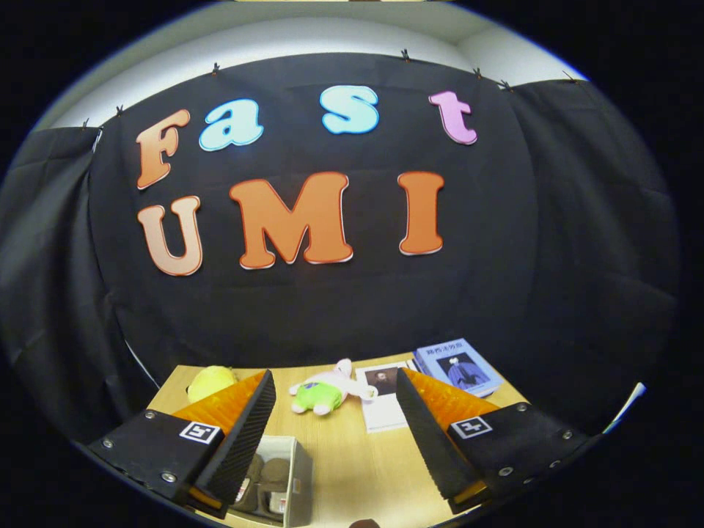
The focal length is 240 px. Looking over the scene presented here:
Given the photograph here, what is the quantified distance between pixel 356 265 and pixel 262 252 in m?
0.298

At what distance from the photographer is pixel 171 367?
78.0cm

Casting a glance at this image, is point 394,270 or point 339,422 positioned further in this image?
point 394,270

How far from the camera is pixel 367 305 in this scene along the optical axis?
2.561 ft

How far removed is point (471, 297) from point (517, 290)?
246 millimetres

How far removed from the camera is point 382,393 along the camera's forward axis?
1.780ft

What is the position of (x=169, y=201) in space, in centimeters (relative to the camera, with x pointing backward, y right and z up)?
(-63.3, -62.5, 26.2)

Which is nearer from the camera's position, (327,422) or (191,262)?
(327,422)

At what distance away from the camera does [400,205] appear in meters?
0.717

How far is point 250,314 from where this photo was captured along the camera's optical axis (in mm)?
754

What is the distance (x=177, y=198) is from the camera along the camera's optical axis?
634 mm

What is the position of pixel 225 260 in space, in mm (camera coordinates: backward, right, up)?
(-703, -408, 16)

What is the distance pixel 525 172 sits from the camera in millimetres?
737

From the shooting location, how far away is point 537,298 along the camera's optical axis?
798 millimetres

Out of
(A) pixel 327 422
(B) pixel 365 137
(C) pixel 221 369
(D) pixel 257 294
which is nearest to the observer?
(A) pixel 327 422

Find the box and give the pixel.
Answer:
(288, 477)

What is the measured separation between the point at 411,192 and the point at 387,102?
0.385 metres

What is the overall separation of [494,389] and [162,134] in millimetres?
1408
